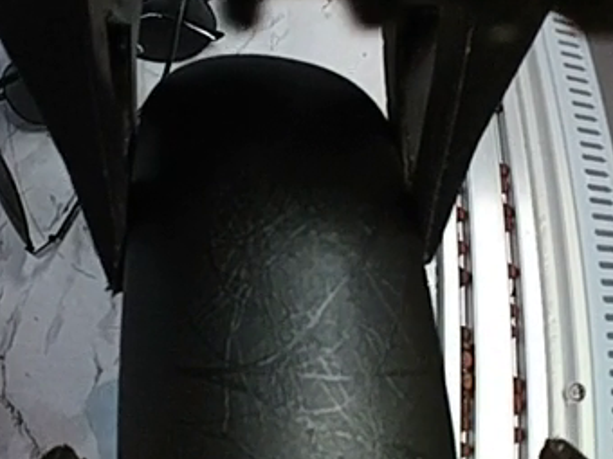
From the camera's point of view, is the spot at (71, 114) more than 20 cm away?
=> no
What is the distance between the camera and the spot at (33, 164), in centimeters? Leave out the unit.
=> 30.9
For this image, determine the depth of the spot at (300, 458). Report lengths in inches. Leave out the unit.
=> 3.6
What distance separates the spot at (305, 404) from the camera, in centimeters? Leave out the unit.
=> 9.5
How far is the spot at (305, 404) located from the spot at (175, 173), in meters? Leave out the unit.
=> 0.050
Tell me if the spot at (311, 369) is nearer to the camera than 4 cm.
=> no
